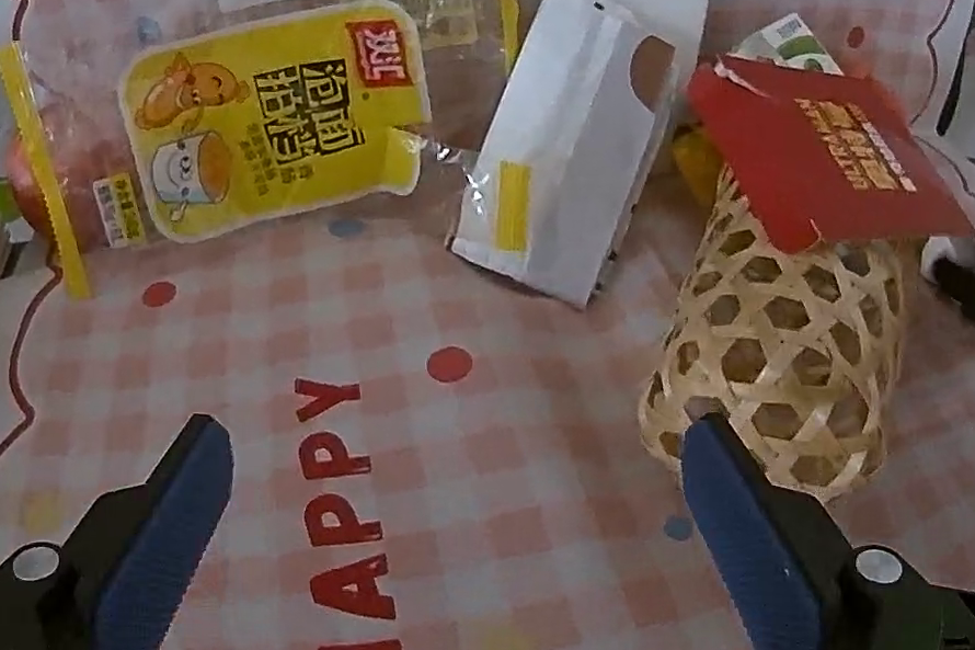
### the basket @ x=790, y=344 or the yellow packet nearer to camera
the basket

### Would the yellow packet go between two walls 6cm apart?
nope

